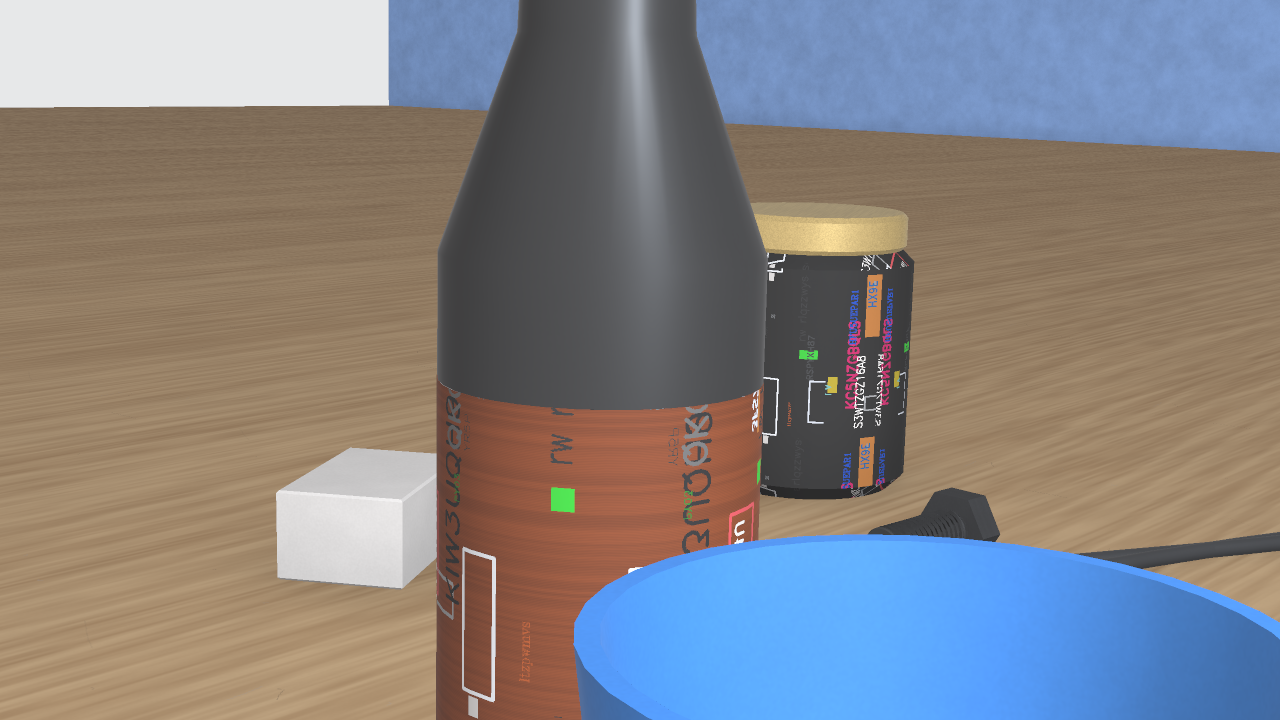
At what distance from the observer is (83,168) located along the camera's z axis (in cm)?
244.2

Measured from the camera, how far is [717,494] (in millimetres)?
290

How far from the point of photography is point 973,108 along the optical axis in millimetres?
4359

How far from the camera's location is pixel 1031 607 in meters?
0.226

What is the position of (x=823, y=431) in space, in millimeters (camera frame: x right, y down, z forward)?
(73, 28, 662)

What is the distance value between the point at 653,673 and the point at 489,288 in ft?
0.299

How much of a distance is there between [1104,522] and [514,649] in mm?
414

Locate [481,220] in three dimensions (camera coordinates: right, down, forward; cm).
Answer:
(-2.7, -2.4, 28.5)

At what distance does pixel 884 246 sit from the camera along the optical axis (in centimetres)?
66.2

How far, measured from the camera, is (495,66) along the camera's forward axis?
5.516 meters

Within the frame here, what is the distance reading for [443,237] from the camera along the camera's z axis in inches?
11.71

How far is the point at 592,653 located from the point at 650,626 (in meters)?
0.028

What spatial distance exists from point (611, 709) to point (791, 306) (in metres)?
0.490

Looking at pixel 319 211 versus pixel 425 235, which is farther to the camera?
pixel 319 211

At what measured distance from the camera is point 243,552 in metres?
0.584

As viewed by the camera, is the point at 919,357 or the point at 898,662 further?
the point at 919,357

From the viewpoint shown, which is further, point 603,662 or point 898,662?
point 898,662

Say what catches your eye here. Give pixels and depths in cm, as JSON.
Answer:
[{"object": "jar", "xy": [834, 348], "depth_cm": 65.7}]
